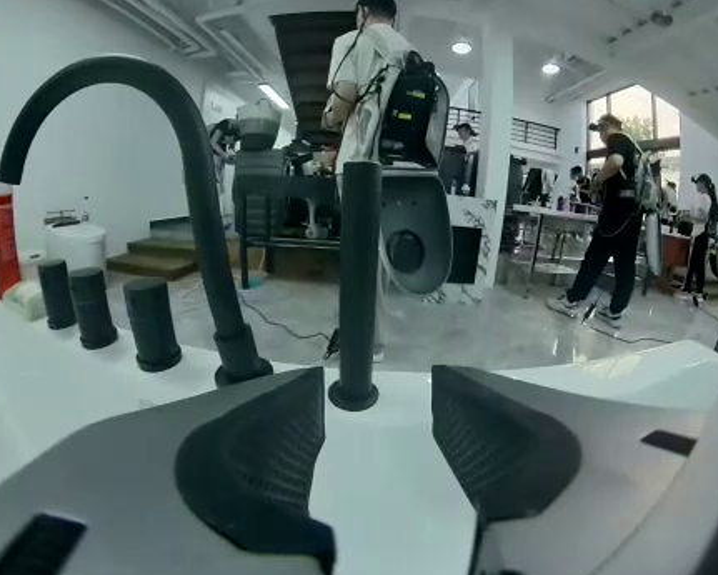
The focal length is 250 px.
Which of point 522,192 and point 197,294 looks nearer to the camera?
point 197,294

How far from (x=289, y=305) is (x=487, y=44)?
3.398 m

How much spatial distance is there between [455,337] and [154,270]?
2806 millimetres

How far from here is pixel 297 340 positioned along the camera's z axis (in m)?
1.550

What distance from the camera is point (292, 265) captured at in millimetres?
2638

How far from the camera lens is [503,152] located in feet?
6.692

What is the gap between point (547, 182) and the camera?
2638 mm

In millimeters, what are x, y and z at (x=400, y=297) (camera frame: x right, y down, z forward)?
(362, 92, 2194)

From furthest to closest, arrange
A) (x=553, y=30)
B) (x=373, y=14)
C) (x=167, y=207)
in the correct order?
(x=167, y=207) > (x=553, y=30) > (x=373, y=14)

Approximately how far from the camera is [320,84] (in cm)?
303.6

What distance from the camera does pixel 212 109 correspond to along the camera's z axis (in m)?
3.474

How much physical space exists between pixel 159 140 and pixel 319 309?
3.321m

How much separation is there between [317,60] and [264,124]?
1563mm

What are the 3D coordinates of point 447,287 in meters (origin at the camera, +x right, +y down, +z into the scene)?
(0.745, 0.013, 2.062)

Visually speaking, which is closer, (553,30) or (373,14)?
(373,14)

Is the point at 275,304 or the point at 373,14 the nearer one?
the point at 373,14

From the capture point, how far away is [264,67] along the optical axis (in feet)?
10.495

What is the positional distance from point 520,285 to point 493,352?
1561 millimetres

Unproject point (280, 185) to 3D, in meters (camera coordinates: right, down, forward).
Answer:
(-0.632, -0.782, 1.845)

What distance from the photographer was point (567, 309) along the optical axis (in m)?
1.971

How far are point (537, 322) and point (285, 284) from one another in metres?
2.248

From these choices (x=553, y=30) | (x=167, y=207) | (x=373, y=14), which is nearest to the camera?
(x=373, y=14)

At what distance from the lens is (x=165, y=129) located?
268.1 centimetres
